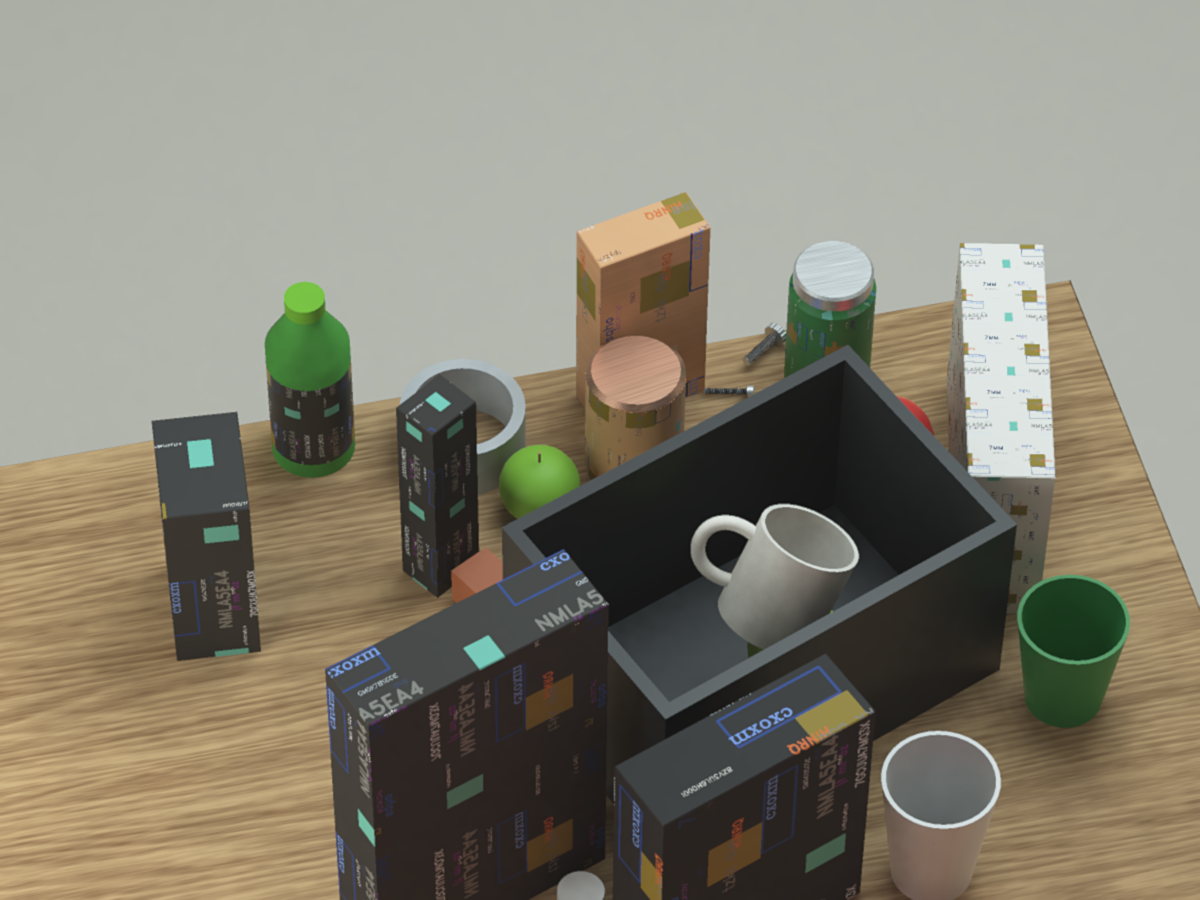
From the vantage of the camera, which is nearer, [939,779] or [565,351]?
[939,779]

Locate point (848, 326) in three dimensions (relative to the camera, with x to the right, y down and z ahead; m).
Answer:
(0.185, -0.092, 3.557)

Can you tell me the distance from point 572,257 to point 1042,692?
4.281 ft

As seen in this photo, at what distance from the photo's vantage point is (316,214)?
465.3cm

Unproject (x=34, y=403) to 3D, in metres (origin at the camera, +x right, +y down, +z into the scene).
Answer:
(-0.532, -0.044, 4.499)

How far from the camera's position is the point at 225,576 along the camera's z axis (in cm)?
340.8

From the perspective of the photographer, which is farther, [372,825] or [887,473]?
[887,473]

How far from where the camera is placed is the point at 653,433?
11.530 ft

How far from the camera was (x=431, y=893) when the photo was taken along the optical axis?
326.5 cm

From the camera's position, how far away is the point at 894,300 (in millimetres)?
4587

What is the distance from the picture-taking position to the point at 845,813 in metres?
3.259

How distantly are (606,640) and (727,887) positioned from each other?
0.199 meters

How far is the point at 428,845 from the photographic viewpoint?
3.219 m

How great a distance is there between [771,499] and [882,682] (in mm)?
195

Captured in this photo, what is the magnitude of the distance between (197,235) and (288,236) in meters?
0.088

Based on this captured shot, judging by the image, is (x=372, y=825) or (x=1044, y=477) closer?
(x=372, y=825)

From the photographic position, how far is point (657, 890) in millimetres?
3190
